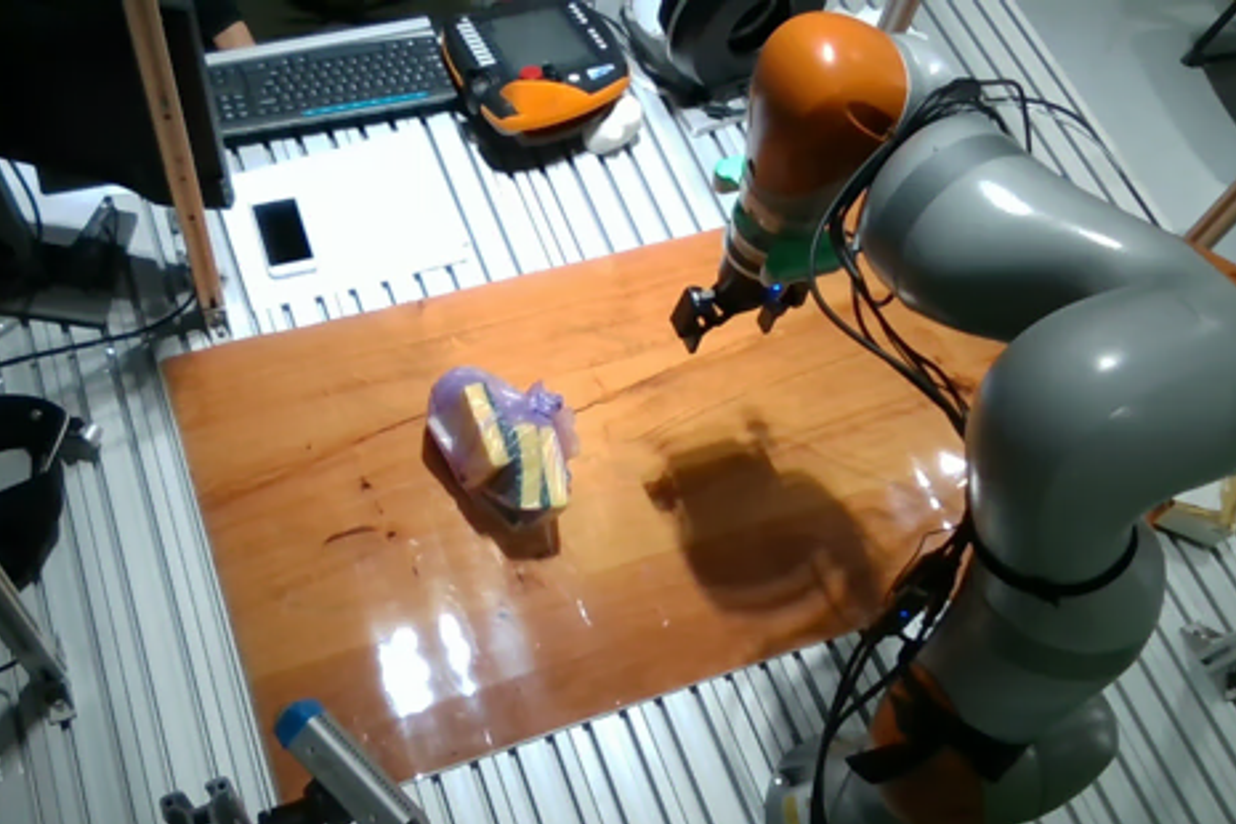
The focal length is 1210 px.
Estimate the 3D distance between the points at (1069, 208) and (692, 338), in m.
0.532
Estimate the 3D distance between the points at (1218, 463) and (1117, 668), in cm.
20.5
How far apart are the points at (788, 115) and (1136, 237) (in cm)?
30.1
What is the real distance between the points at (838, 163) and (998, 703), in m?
0.454
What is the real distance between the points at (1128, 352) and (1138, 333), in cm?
1.7
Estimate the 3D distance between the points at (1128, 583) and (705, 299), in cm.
54.9
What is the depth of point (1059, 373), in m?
0.718
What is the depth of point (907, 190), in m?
0.871
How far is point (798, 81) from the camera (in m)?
0.966
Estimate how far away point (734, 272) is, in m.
1.213
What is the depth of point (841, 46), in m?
0.954
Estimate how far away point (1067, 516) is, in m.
0.744
